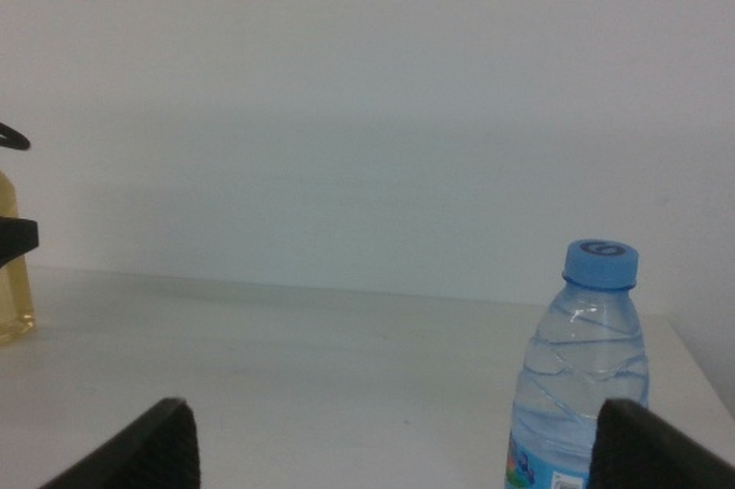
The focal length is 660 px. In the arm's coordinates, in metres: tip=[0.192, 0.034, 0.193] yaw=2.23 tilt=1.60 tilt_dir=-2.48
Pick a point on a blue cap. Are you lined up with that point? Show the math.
Blue cap: at (601, 266)
Going straight down, the gripper lands: below the image
Error right in the image ≈ 0.100 m
Error up in the image ≈ 0.183 m
Image right, in the arm's axes = (cos(yaw), sin(yaw)) = (cos(2.23), sin(2.23)) = (-0.612, 0.790)
Image up, in the arm's axes = (-sin(yaw), cos(yaw)) = (-0.790, -0.612)
Move = error right · image right + error up · image up = 0.100 · (-0.612, 0.790) + 0.183 · (-0.790, -0.612) = (-0.206, -0.033) m
Target = tip + move = (0.192, 0.034) + (-0.206, -0.033) = (-0.014, 0.001) m
Length of the move = √((-0.206)² + (-0.033)²) = 0.209 m
Lined up (within 0.02 m)? 0.209 ≥ 0.02, so no
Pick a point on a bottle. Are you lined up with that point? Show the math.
Bottle: at (585, 367)
Going straight down, the gripper lands: below the image
Error right in the image ≈ 0.098 m
Error up in the image ≈ 0.177 m
Image right, in the arm's axes = (cos(yaw), sin(yaw)) = (cos(2.23), sin(2.23)) = (-0.612, 0.790)
Image up, in the arm's axes = (-sin(yaw), cos(yaw)) = (-0.790, -0.612)
Move = error right · image right + error up · image up = 0.098 · (-0.612, 0.790) + 0.177 · (-0.790, -0.612) = (-0.200, -0.031) m
Target = tip + move = (0.192, 0.034) + (-0.200, -0.031) = (-0.008, 0.003) m
Length of the move = √((-0.200)² + (-0.031)²) = 0.202 m
Lined up (within 0.02 m)? 0.202 ≥ 0.02, so no
